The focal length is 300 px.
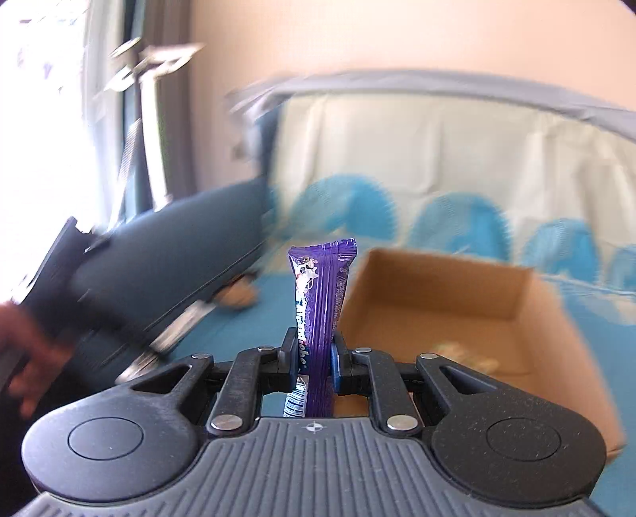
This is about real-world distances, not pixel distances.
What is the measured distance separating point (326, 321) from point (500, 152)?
0.712 m

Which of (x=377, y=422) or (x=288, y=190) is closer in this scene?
(x=377, y=422)

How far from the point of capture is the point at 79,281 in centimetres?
31.1

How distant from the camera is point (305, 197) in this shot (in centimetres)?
73.9

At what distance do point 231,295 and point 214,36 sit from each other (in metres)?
1.018

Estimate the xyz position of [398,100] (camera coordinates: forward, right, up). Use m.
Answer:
(0.639, 0.209, 0.417)

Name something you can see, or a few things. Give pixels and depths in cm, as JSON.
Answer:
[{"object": "box", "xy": [469, 318], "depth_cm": 44.7}, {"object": "purple bar", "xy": [320, 310], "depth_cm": 11.5}]

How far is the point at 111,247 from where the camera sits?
1.248 ft

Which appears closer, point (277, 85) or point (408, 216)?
point (408, 216)

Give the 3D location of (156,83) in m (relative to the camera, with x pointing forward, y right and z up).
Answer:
(0.692, -0.492, 0.567)

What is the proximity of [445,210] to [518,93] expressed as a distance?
0.413m

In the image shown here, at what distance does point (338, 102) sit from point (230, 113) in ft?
1.199

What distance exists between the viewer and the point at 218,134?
39.98 inches

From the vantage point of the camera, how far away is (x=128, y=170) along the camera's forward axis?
0.733 metres

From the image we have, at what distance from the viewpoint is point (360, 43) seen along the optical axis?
2.380 feet

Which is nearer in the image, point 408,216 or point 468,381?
point 468,381

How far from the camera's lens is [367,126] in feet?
2.219

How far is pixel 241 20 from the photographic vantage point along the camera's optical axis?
2.582 feet
